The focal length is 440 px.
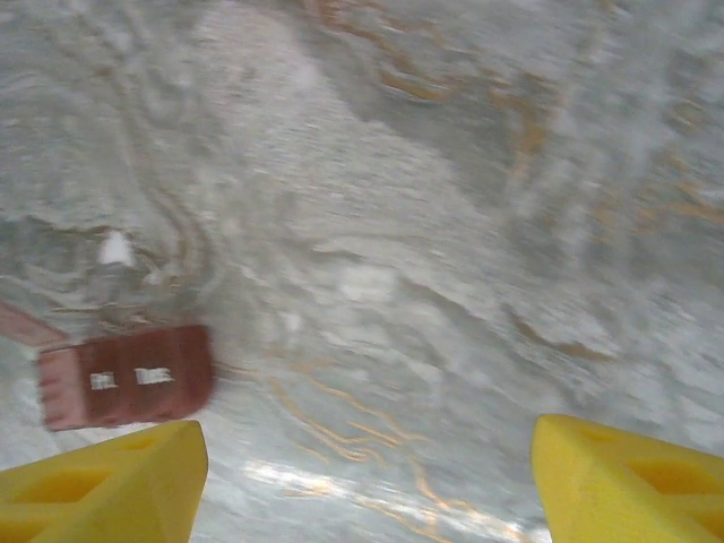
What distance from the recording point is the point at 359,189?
18.2cm

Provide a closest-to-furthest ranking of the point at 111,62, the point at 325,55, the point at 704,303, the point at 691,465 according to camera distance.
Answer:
the point at 691,465 < the point at 704,303 < the point at 325,55 < the point at 111,62

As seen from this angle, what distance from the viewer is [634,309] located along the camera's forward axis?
0.151 metres

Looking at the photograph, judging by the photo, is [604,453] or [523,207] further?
[523,207]

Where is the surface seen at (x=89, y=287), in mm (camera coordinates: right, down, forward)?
(-142, 8, 227)

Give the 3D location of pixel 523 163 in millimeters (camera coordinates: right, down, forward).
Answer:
(59, -40, 162)

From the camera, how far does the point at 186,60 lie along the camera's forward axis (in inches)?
8.22

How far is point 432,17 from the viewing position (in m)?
0.172

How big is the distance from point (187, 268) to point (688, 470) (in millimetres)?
196

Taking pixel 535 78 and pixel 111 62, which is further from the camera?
pixel 111 62

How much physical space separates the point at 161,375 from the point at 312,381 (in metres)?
0.064

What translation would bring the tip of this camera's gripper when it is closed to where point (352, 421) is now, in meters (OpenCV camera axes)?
(-0.006, 0.026, 0.089)

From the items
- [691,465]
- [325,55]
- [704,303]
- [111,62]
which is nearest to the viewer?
[691,465]

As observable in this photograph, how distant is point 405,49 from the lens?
176 millimetres

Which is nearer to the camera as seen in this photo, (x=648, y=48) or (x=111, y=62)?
(x=648, y=48)

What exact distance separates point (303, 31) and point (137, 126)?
0.316ft

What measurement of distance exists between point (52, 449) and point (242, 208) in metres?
0.171

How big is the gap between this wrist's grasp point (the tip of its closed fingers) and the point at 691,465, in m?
0.056

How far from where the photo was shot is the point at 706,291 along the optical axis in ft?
0.473

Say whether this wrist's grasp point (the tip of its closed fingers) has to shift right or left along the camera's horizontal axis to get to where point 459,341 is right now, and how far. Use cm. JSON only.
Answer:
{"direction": "right", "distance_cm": 3.6}

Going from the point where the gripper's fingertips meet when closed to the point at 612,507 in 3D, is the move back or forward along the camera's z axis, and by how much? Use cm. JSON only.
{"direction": "back", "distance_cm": 2.8}

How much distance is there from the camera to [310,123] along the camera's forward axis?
0.189 meters

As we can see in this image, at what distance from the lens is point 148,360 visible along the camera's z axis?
18.6cm

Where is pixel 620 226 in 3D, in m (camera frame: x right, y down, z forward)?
(0.089, -0.016, 0.152)

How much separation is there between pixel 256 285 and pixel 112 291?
84 millimetres

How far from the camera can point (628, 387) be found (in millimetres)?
151

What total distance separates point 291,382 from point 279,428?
21 millimetres
